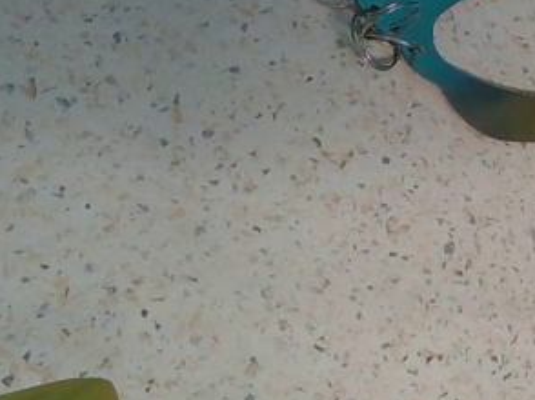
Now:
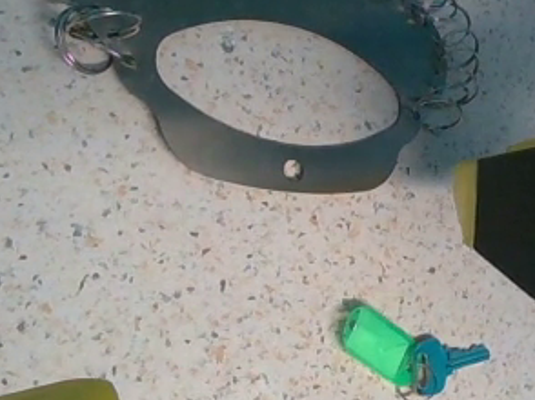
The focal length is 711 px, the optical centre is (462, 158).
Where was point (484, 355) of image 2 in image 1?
out of view
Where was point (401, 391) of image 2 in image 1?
out of view
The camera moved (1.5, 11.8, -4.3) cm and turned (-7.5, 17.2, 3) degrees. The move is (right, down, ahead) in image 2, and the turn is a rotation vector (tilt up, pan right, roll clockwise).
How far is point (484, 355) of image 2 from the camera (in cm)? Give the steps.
Match in image 1: out of view, so can't triangulate
Depth by eye ≈ 34.7 cm
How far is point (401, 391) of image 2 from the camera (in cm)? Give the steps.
Match in image 1: out of view, so can't triangulate
Depth by eye ≈ 31.0 cm
